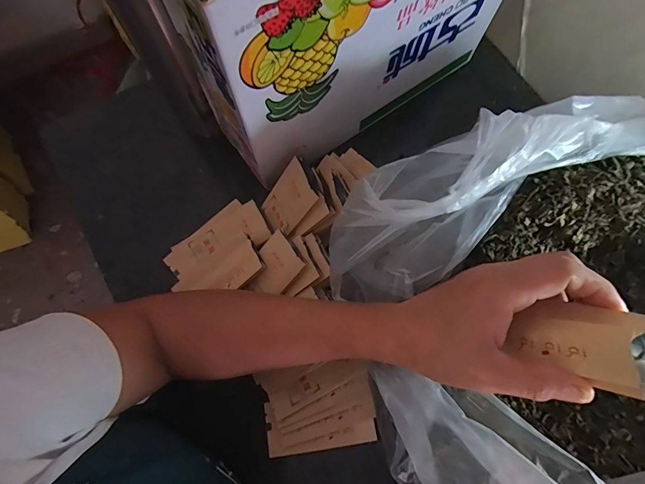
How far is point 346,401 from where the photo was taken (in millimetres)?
351

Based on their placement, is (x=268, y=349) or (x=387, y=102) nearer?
(x=268, y=349)

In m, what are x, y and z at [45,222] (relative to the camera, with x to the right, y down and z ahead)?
(-0.979, -0.070, 1.263)

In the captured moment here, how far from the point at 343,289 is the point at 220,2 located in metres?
0.223

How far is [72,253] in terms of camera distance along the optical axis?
130.4 centimetres

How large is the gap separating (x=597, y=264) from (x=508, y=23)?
0.360 meters

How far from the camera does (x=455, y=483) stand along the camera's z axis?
22.9 centimetres

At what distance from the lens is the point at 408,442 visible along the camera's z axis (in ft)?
0.786

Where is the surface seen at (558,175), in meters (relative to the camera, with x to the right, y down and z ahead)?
(0.178, -0.050, 0.260)

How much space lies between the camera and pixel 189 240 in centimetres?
41.1

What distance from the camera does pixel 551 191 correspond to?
254 mm

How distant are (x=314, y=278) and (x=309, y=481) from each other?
0.201 meters

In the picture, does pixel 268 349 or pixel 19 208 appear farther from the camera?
pixel 19 208

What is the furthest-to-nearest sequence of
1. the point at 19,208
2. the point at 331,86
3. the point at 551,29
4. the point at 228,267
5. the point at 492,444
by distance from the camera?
the point at 19,208
the point at 551,29
the point at 228,267
the point at 331,86
the point at 492,444

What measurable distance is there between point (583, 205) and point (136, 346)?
36.3cm

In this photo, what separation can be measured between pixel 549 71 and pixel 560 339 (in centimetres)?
40.6

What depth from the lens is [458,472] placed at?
22.8cm

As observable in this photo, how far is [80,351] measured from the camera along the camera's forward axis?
0.834ft

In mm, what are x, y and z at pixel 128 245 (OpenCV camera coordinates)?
(-227, 4, 414)

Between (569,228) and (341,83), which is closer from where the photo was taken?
(569,228)

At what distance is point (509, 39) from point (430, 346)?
465 millimetres

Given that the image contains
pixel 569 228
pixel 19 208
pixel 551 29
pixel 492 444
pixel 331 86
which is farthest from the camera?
pixel 19 208

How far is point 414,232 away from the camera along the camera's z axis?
288 millimetres
